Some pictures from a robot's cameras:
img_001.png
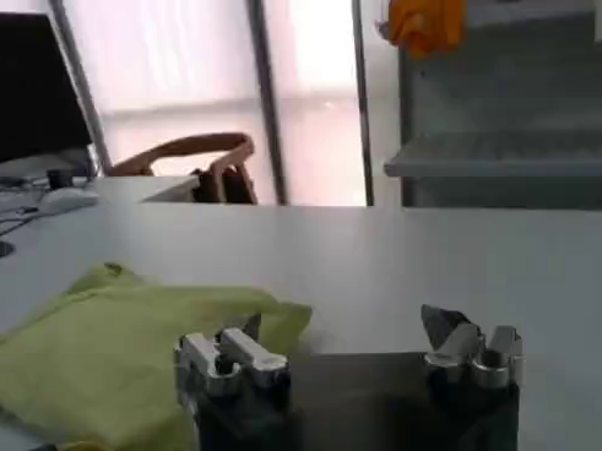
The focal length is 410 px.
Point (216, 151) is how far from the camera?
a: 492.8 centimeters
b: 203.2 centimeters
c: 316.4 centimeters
b
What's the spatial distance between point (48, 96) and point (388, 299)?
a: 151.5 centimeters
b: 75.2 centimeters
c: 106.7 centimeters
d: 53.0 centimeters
c
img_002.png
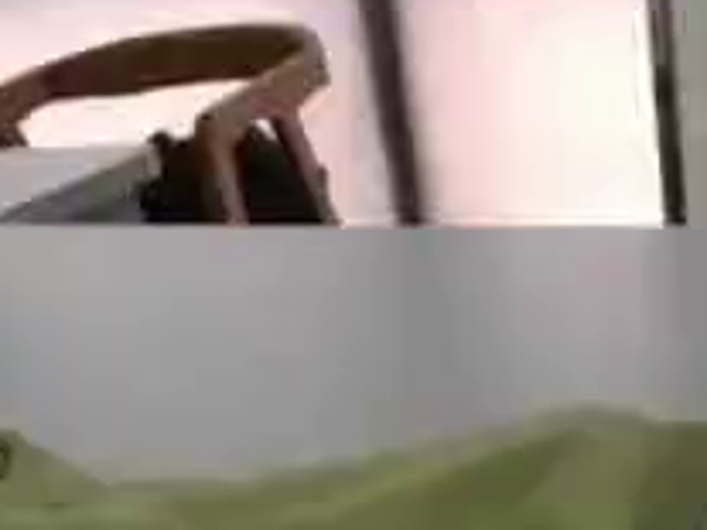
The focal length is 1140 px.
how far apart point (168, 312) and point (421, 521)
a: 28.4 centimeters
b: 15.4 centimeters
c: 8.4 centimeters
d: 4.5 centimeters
a
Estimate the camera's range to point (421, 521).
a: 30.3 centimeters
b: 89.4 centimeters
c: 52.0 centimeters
a
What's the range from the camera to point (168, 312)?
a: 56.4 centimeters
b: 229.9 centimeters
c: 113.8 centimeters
a
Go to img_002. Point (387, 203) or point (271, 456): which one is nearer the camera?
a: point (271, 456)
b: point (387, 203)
a
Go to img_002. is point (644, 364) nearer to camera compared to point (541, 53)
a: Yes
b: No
a
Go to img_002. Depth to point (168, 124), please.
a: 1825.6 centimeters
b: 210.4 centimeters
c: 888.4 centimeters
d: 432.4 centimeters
b
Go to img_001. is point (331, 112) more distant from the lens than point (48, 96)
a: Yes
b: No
a
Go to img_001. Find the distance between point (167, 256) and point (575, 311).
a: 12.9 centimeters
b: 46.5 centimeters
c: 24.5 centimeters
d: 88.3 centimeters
b
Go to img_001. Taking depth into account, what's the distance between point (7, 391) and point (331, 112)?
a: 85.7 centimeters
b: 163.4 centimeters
b
